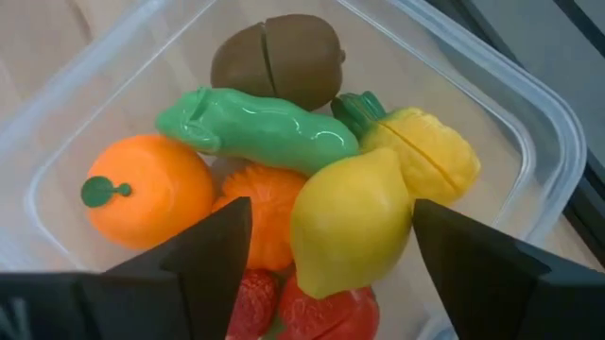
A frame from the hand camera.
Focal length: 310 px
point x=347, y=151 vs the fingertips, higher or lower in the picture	Higher
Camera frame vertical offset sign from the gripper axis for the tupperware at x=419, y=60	Up
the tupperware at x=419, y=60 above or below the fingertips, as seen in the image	Above
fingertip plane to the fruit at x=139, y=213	0.01 meters
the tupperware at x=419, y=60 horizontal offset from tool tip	0.06 meters right
